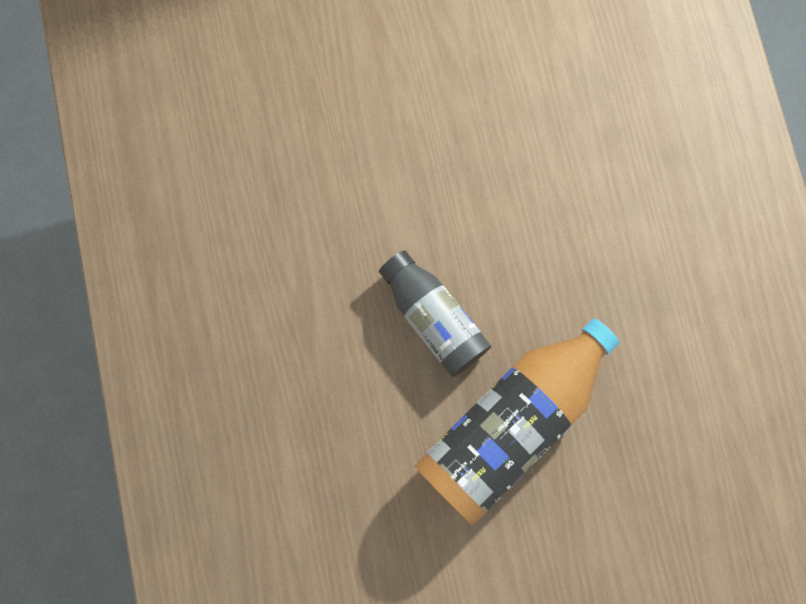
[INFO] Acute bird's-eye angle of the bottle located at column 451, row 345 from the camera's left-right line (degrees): 52
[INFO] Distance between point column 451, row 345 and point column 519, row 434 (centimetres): 9.5
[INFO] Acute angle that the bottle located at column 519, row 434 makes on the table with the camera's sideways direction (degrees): 45
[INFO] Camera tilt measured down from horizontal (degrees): 79
